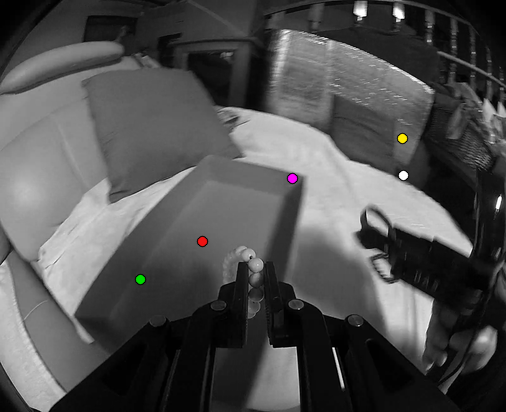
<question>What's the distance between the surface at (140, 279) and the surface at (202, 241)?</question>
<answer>About 11.0 centimeters</answer>
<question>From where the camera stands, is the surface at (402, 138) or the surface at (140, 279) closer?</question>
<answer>The surface at (140, 279)</answer>
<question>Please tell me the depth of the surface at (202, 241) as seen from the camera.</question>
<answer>About 28.5 centimeters</answer>
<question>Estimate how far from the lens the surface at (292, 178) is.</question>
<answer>About 34.7 centimeters</answer>
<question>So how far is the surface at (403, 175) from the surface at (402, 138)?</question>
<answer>About 25.4 centimeters</answer>
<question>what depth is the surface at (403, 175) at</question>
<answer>About 96.9 centimeters</answer>
